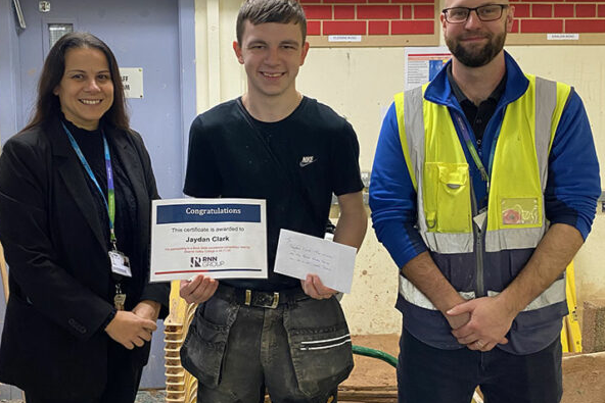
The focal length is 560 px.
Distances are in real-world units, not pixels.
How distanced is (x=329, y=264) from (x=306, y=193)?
8.7 inches

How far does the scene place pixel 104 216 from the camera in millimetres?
1684

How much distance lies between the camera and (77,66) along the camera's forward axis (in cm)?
168

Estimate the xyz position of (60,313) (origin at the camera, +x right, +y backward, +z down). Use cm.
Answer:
(-68, -158, 32)

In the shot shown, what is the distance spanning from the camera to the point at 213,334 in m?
1.59

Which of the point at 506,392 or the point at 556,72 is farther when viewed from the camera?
the point at 556,72

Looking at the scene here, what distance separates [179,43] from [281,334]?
2257mm

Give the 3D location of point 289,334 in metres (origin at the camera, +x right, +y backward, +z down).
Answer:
(-0.04, -1.57, 0.37)

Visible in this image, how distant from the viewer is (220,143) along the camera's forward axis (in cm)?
161

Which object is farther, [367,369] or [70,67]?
[367,369]

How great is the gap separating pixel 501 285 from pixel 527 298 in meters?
0.08

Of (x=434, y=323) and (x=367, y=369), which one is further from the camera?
(x=367, y=369)

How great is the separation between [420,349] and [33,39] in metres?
2.83

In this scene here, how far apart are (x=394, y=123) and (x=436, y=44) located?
5.96 feet

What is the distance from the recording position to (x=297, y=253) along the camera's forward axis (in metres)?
1.54

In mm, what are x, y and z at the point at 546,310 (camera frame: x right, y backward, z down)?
(716, -1651, 321)

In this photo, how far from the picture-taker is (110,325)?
64.0 inches

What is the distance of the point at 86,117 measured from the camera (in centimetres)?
171

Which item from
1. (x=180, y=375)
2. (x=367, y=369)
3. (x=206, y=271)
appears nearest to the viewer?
(x=206, y=271)

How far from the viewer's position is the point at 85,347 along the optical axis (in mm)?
1644

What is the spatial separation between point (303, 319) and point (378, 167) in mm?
510

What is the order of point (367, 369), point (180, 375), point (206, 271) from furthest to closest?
point (367, 369) → point (180, 375) → point (206, 271)

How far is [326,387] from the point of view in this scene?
1585mm
